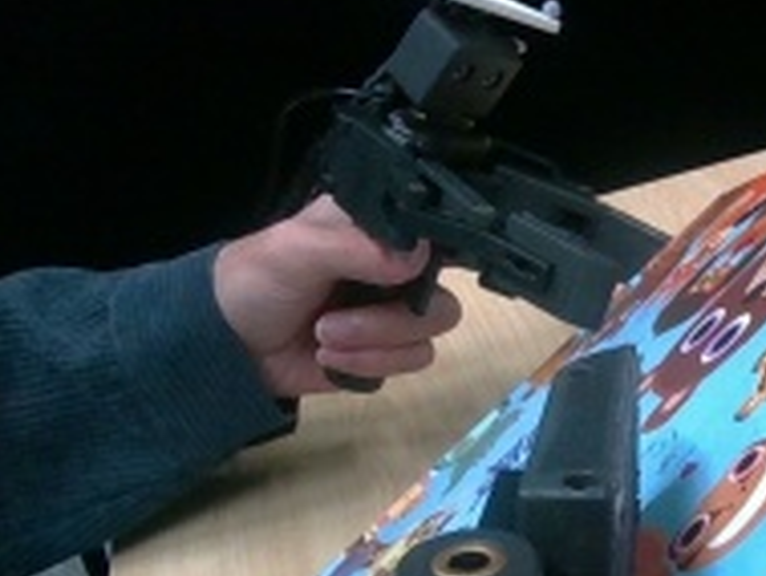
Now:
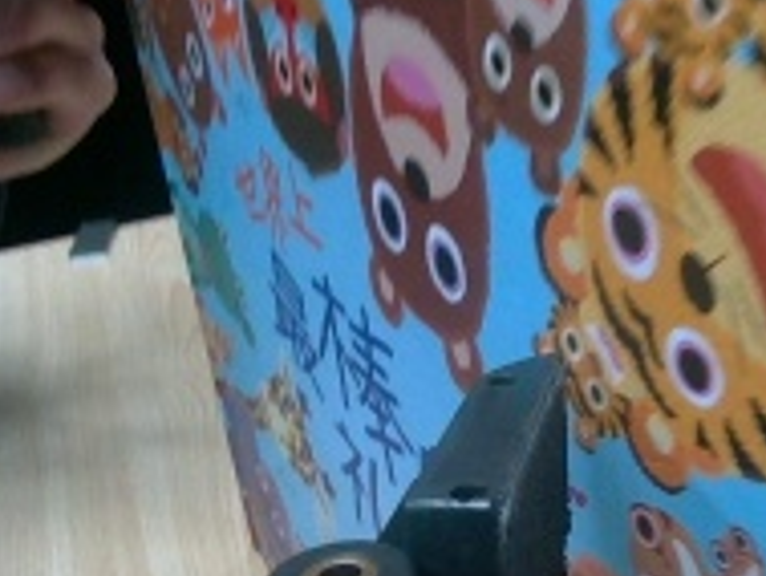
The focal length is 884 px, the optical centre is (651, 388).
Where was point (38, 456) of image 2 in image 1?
[218, 553]
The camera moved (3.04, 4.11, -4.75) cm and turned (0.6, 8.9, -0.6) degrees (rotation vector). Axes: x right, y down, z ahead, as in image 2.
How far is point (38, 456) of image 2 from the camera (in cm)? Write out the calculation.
Match in image 1: (218, 553)
Lens distortion: small
Corrected for the turn = (218, 553) rotated by (-0.6, -8.9, 0.6) degrees = (29, 573)
Parallax in y = 573 - 456 = 117 px
Pixels from centre = 573 - 388 = 185 px
Depth = (focal length · move down - pixels from centre · move ahead) / parallax = (884 · 4.11 - 185 · (-4.75)) / 117 = (3633.24 - (-878.75)) / 117 = 4511.99 / 117 = 38.6 cm
